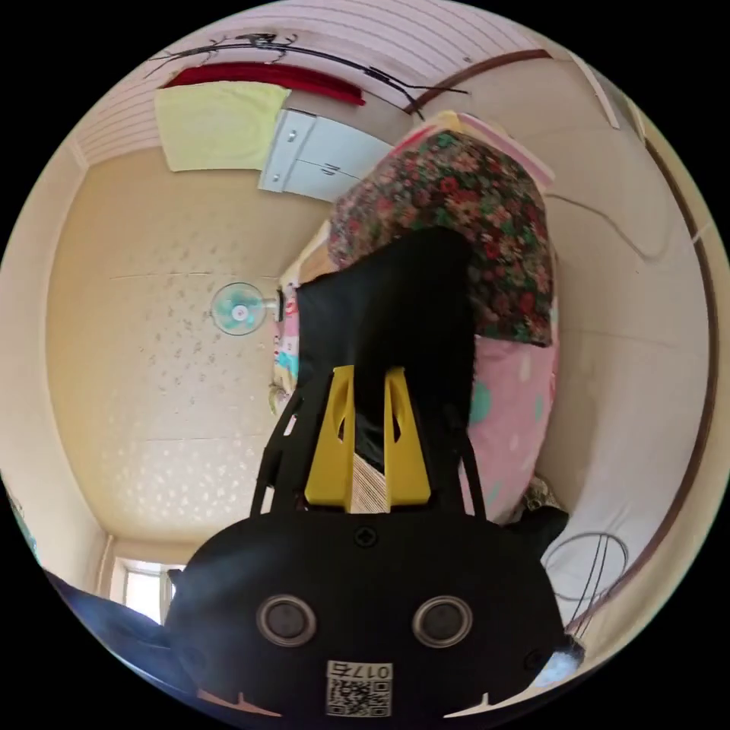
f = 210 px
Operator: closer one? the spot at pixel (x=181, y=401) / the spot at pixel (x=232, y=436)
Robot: spot at pixel (x=181, y=401)
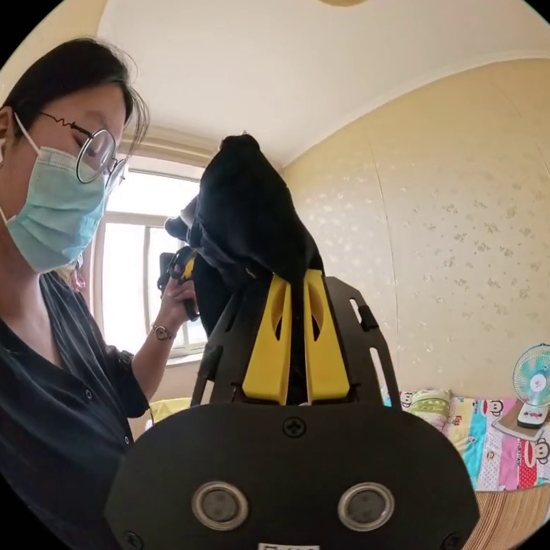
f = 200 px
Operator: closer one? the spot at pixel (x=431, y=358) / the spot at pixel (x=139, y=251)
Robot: spot at pixel (x=431, y=358)
